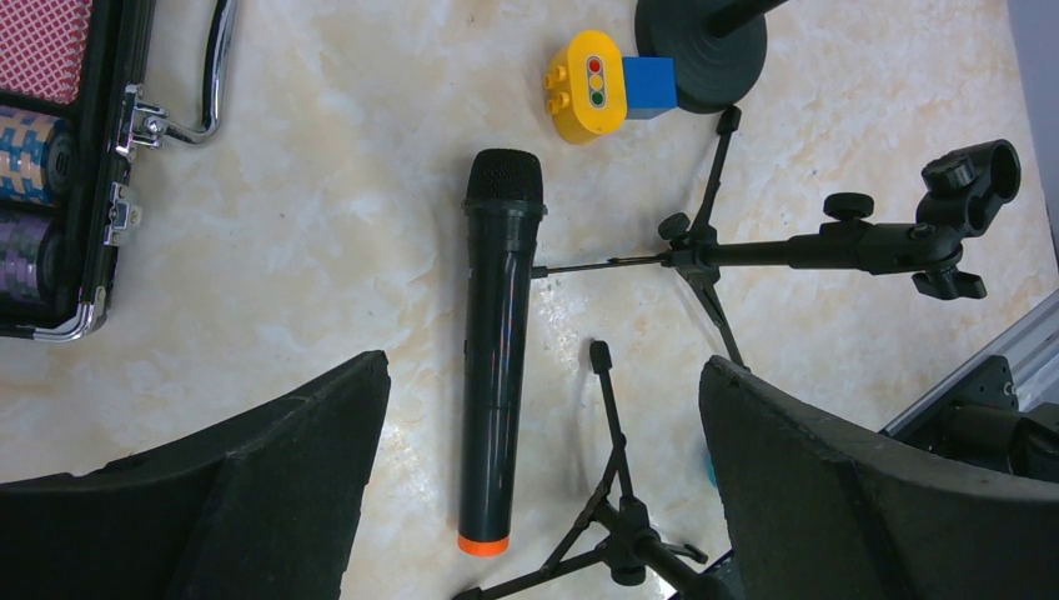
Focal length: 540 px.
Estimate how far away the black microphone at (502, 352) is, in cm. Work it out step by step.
Real size ~ 23.8 cm
Edge pixels: (499, 553), (506, 151)
Apparent size = sqrt((506 - 499)**2 + (553 - 151)**2) = 402 px
Distance = focal length * real size / apparent size = 540 * 23.8 / 402 = 32.0 cm
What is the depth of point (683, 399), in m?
0.411
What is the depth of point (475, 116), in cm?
33.8
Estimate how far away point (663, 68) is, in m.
0.350
